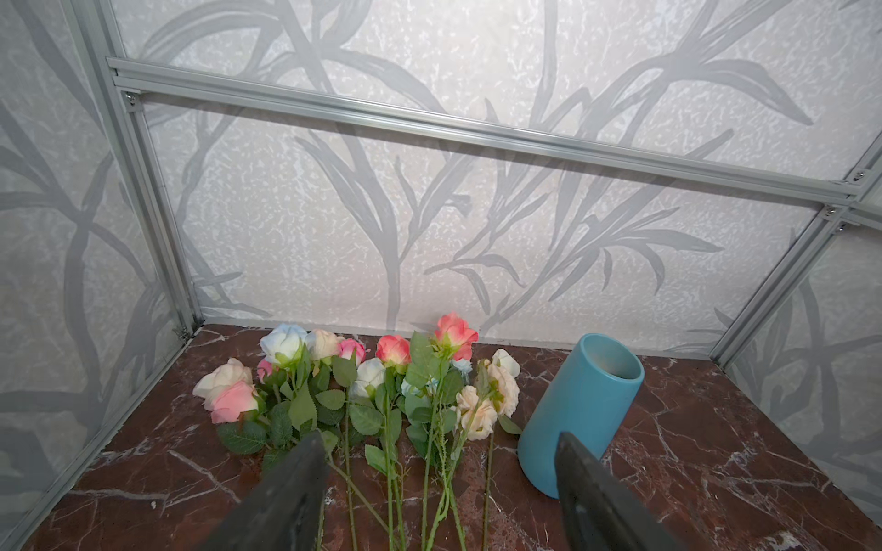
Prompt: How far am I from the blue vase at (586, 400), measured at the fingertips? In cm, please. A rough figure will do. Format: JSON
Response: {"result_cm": 32}

